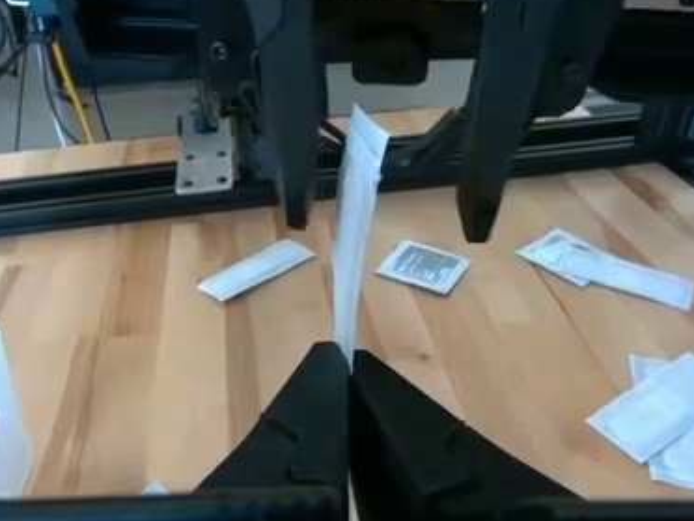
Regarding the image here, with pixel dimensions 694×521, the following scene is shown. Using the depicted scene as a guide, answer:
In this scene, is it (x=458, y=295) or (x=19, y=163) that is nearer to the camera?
(x=458, y=295)

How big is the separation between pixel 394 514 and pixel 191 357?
0.321 metres

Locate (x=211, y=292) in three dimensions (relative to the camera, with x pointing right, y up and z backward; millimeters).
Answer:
(-98, -23, -430)

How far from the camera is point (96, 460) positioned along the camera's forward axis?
31.2 centimetres

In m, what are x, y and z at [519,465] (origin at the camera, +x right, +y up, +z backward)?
(0.019, -0.022, -0.067)

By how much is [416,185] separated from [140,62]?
40.1 centimetres

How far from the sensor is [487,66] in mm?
118

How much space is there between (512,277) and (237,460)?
0.399 metres

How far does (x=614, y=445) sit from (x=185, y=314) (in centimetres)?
27.2

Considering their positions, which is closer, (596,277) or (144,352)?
(144,352)

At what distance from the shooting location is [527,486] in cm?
6.2

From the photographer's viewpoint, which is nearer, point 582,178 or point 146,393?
point 146,393

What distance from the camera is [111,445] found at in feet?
1.052

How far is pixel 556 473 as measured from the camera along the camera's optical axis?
1.012 ft

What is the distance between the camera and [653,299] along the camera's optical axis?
419mm

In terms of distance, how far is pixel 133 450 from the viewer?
31.7 cm

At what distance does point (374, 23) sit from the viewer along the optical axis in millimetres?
165

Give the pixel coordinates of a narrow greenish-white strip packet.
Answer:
(351, 226)
